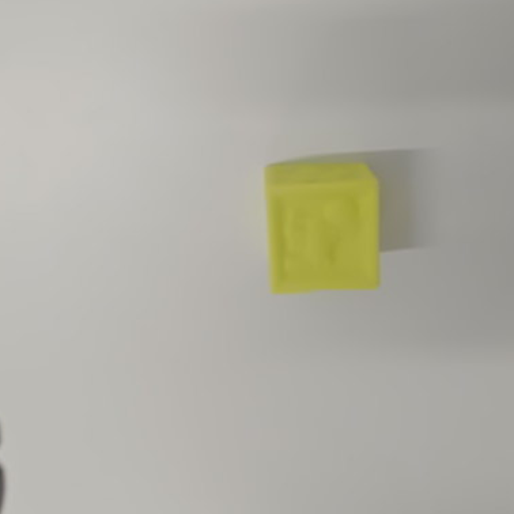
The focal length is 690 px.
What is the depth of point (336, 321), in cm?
39.7
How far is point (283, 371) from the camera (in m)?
0.407
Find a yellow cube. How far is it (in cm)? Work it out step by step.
Location: (322, 206)
Endpoints: (270, 229), (379, 223)
Span in pixels = √((379 - 270)² + (229 - 223)²) = 109 px
Real span ≈ 5.2 cm
Distance = focal length × real span / span in pixels = 690 × 5.2 / 109 = 32.9 cm
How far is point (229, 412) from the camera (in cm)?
41.5
